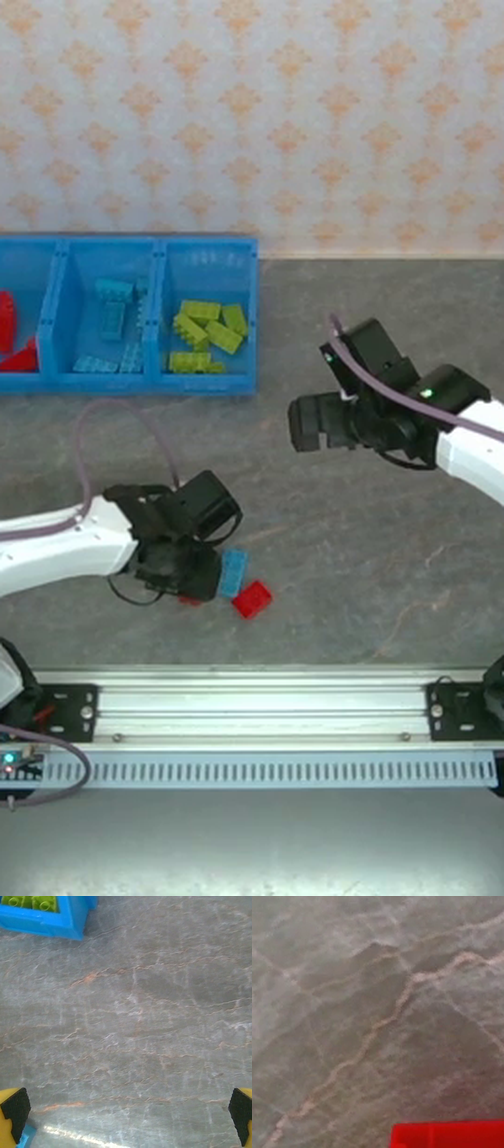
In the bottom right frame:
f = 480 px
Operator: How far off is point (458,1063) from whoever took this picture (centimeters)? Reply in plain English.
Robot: Measured from the camera, point (458,1063) is 9.4 centimeters away.
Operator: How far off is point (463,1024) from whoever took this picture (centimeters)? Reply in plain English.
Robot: Measured from the camera, point (463,1024) is 9.1 centimeters away.
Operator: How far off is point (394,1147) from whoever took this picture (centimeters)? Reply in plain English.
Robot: Measured from the camera, point (394,1147) is 8.3 centimeters away.
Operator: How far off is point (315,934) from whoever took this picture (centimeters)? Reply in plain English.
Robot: Measured from the camera, point (315,934) is 8.9 centimeters away.
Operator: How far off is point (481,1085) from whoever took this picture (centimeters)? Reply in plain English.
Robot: Measured from the camera, point (481,1085) is 9.4 centimeters away.
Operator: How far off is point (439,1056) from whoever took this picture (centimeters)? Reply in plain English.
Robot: Measured from the camera, point (439,1056) is 9.3 centimeters away.
